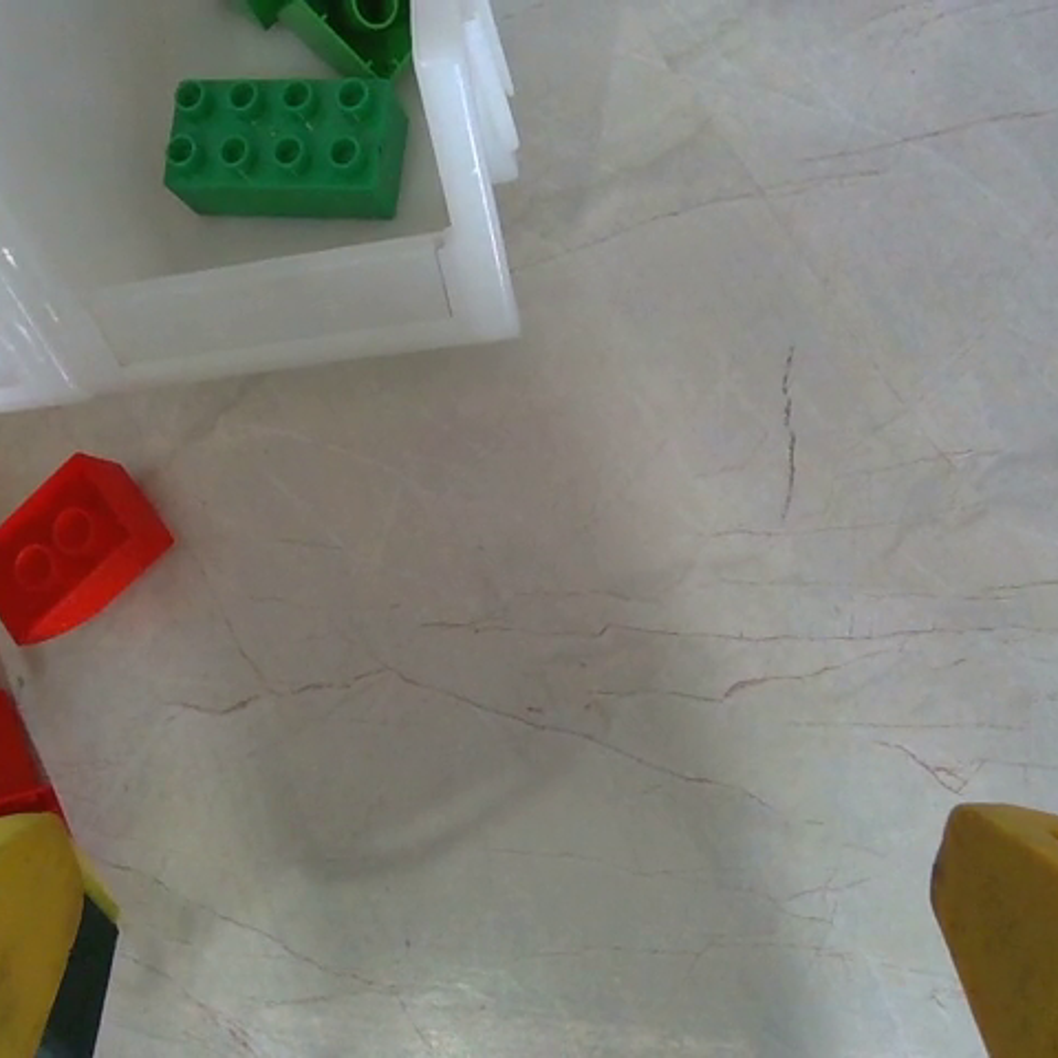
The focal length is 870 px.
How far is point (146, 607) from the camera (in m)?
0.258
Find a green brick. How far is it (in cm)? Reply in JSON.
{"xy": [360, 38], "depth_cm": 23.9}
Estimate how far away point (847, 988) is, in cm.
20.7
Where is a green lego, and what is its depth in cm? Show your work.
Pixel: (258, 148)
Edge pixels: (168, 147), (404, 147)
Size in pixels = 404 - 168 = 236 px
True size ≈ 6.6 cm
Depth = focal length × true size / size in pixels = 870 × 6.6 / 236 = 24.3 cm
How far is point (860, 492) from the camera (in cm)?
21.6
